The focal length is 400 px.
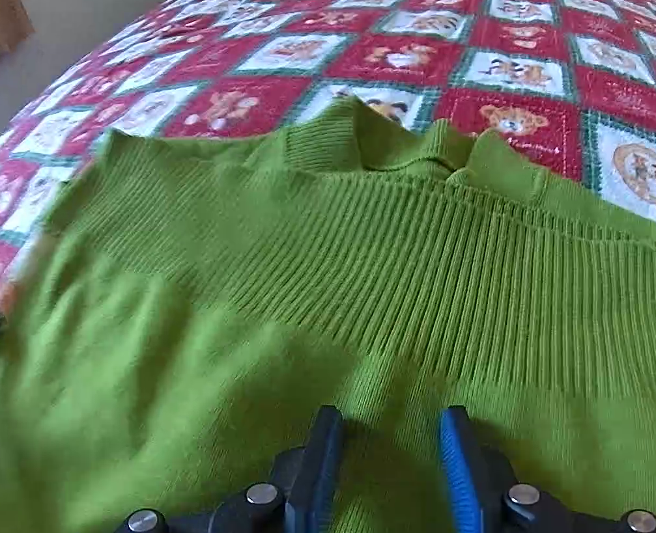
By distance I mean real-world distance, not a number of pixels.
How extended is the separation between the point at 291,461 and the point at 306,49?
348 millimetres

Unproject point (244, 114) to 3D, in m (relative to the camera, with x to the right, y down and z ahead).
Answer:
(-0.063, -0.111, 0.274)

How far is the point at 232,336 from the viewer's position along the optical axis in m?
0.14

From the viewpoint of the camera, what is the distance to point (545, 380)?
11.4 centimetres

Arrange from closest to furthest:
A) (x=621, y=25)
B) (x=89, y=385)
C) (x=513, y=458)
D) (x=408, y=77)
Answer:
(x=513, y=458) → (x=89, y=385) → (x=408, y=77) → (x=621, y=25)

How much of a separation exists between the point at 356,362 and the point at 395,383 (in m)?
0.01

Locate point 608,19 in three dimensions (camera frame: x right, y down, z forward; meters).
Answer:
(0.330, -0.331, 0.340)

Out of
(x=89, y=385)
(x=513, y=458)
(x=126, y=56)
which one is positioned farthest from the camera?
(x=126, y=56)

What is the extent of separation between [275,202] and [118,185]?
0.381ft

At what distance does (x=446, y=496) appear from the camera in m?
0.10

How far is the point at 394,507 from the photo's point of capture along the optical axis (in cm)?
10.0

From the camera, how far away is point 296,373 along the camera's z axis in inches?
5.05

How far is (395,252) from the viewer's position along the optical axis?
15.3 centimetres

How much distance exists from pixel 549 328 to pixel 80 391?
7.49 inches

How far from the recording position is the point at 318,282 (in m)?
0.15

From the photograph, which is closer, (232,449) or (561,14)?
(232,449)

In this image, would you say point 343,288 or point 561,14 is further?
point 561,14

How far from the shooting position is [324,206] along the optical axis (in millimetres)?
176

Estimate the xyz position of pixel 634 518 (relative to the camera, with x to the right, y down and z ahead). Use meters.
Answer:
(0.059, 0.049, 0.049)

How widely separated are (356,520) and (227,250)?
0.12 m

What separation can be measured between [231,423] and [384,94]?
23.3 centimetres

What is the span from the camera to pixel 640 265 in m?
0.14
